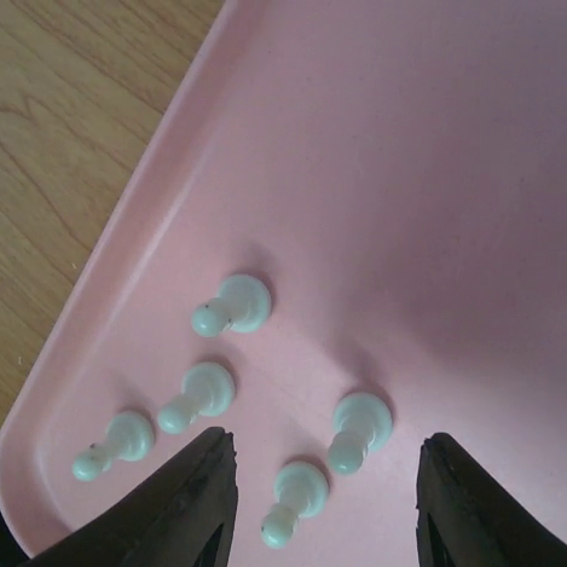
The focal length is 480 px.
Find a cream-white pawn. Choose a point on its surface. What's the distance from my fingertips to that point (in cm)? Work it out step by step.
Where the fingertips would meet: at (331, 457), depth ≈ 9.5 cm
Cream-white pawn: at (208, 387), depth ≈ 13.2 cm
Forward = object depth - fingertip depth = 13.2 - 9.5 = 3.7 cm
Right of the fingertips ≈ -3.4 cm
Down from the fingertips ≈ -0.6 cm
Distance = √(forward² + right² + down²) = √(3.7² + (-3.4)² + (-0.6)²) = 5.1 cm
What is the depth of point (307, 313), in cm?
12.5
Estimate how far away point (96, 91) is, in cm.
13.5
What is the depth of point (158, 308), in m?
0.14
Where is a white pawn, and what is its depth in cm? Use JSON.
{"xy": [127, 441], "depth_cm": 14.5}
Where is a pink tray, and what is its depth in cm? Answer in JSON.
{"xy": [466, 184], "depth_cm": 10.7}
